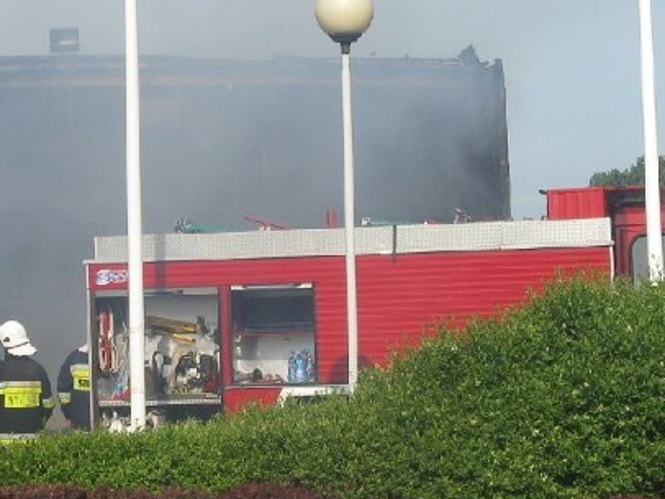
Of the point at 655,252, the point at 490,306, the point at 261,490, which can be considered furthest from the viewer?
the point at 490,306

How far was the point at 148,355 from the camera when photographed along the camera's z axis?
16800mm

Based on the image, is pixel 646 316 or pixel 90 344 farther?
pixel 90 344

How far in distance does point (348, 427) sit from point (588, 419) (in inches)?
57.5

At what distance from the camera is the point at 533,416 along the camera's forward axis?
9.88 metres

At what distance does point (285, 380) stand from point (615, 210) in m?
3.78

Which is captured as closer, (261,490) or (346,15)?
(261,490)

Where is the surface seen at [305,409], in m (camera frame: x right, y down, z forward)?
(-0.18, 1.06, 10.77)

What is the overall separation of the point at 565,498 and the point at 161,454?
2.59 metres

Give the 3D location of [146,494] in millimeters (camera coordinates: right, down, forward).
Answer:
(-1114, 1474, 9706)

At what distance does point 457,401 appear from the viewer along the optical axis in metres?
10.1

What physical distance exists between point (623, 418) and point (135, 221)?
450 cm

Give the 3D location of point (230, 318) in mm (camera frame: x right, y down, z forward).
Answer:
(-1064, 716, 16890)

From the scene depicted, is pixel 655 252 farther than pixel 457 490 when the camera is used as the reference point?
Yes

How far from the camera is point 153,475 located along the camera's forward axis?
10.3 m

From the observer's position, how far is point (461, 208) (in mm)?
32067

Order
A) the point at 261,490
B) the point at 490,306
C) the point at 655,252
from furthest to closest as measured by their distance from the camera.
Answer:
the point at 490,306 → the point at 655,252 → the point at 261,490

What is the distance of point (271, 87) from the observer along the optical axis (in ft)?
117

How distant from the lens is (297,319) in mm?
17049

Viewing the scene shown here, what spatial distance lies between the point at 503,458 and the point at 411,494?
0.59m

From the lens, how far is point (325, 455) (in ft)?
32.8

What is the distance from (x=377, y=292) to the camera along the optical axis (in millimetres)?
16966

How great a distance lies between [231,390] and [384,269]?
6.64 ft
